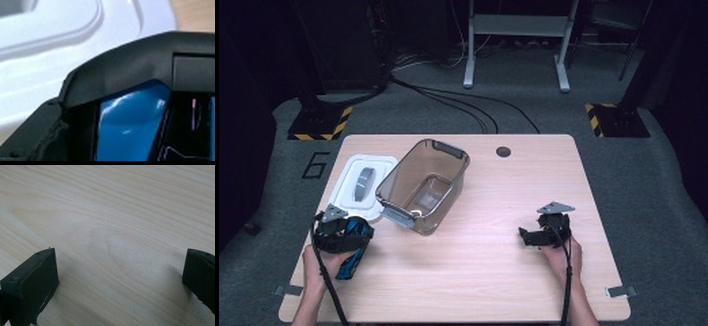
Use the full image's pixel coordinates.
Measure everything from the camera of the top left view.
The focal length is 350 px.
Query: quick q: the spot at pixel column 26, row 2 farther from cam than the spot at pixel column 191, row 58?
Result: yes
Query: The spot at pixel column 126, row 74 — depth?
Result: around 7.9 centimeters
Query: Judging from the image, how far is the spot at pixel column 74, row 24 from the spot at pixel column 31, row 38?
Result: around 2.2 centimeters
